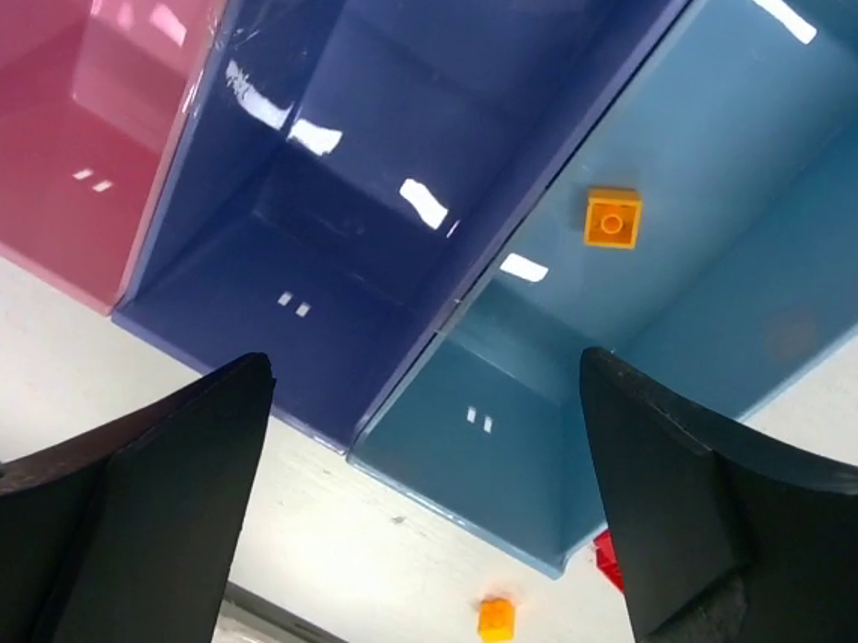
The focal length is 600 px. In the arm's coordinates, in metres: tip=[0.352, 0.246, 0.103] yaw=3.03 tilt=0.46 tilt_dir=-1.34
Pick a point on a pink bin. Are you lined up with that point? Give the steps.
Pink bin: at (92, 17)
Going straight down, the gripper lands at: (425, 359)
Error right in the picture ≈ -0.122 m
Error up in the picture ≈ 0.080 m
Picture right, in the arm's axes = (cos(yaw), sin(yaw)) = (cos(3.03), sin(3.03)) = (-0.994, 0.111)
Picture up, in the arm's axes = (-sin(yaw), cos(yaw)) = (-0.111, -0.994)
Move = error right * picture right + error up * picture up = -0.122 * (-0.994, 0.111) + 0.080 * (-0.111, -0.994) = (0.112, -0.093) m
Goal = tip + move = (0.352, 0.246) + (0.112, -0.093) = (0.464, 0.153) m
Length of the move = sqrt(0.112^2 + (-0.093)^2) = 0.146 m
Lined up (within 0.02 m)? 0.146 >= 0.02, so no
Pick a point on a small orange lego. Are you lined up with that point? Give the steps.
Small orange lego: at (614, 210)
Going straight down, the gripper lands at: (425, 359)
Error right in the picture ≈ 0.049 m
Error up in the picture ≈ 0.023 m
Picture right, in the arm's axes = (cos(yaw), sin(yaw)) = (cos(3.03), sin(3.03)) = (-0.994, 0.111)
Picture up, in the arm's axes = (-sin(yaw), cos(yaw)) = (-0.111, -0.994)
Move = error right * picture right + error up * picture up = 0.049 * (-0.994, 0.111) + 0.023 * (-0.111, -0.994) = (-0.051, -0.017) m
Goal = tip + move = (0.352, 0.246) + (-0.051, -0.017) = (0.301, 0.229) m
Length of the move = sqrt((-0.051)^2 + (-0.017)^2) = 0.054 m
Lined up (within 0.02 m)? 0.054 >= 0.02, so no
